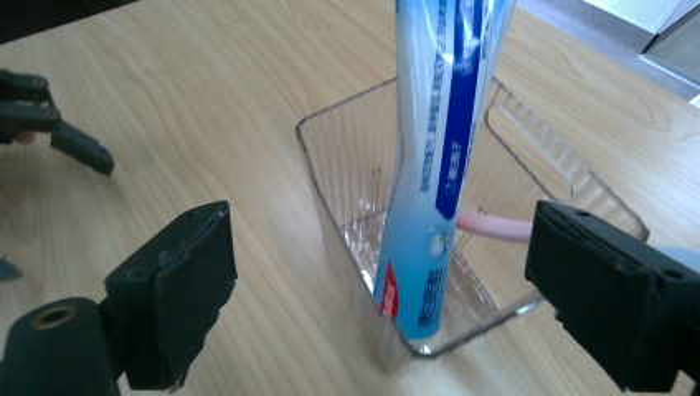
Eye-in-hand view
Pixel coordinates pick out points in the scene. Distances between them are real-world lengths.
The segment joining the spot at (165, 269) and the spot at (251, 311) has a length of 17 centimeters.
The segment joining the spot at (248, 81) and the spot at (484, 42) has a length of 25 centimeters.
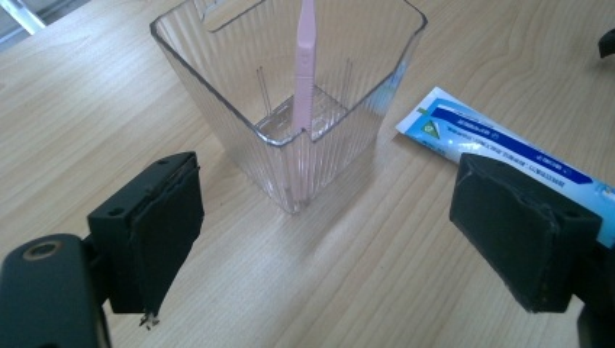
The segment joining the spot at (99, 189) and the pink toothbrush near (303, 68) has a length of 18 centimeters.
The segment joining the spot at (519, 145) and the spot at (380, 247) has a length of 12 centimeters.
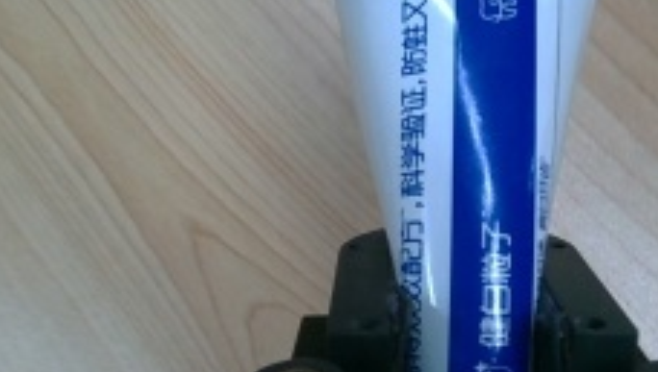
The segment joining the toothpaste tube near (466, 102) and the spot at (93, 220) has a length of 14 centimeters.
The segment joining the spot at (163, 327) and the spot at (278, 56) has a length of 9 centimeters.
